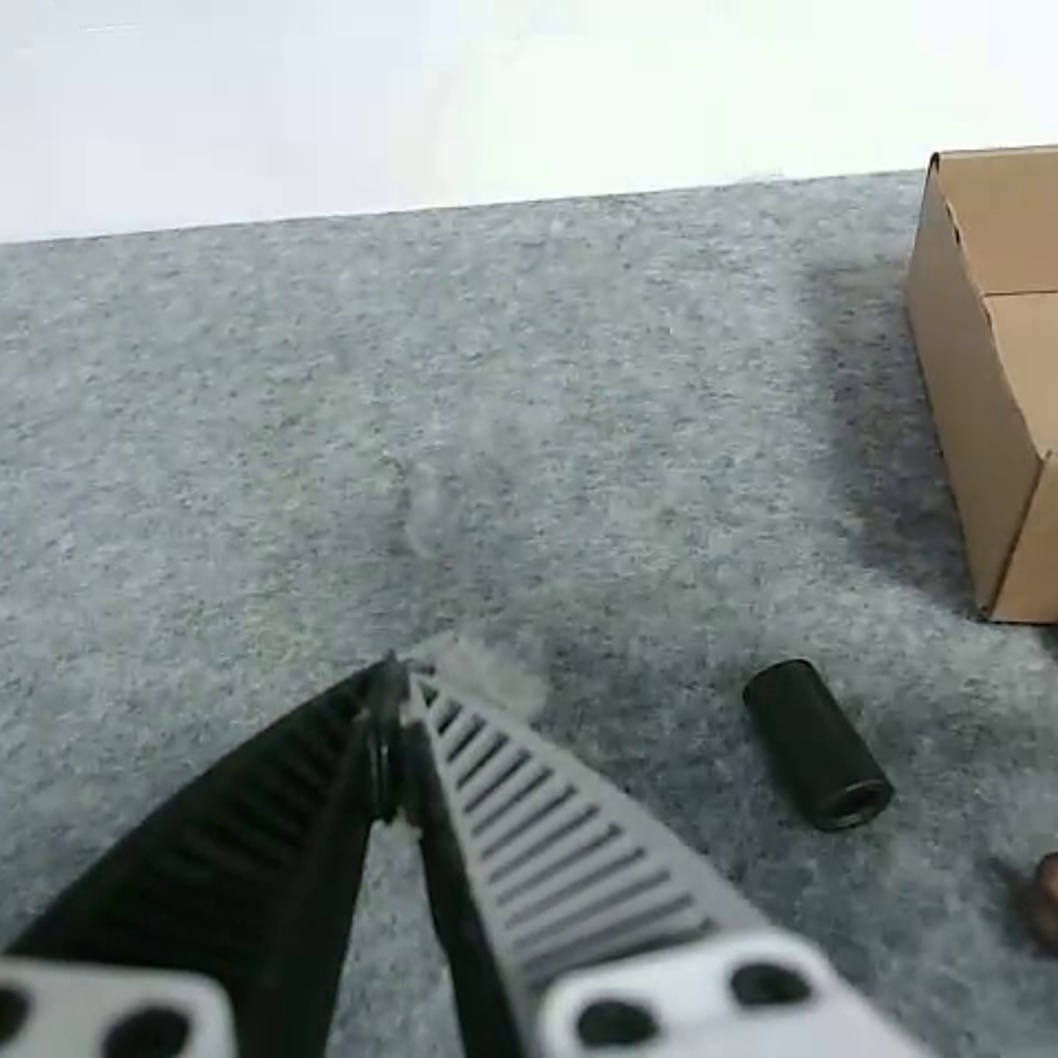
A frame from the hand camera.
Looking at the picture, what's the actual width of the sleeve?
approx. 1.9 cm
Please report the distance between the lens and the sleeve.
approx. 20.4 cm
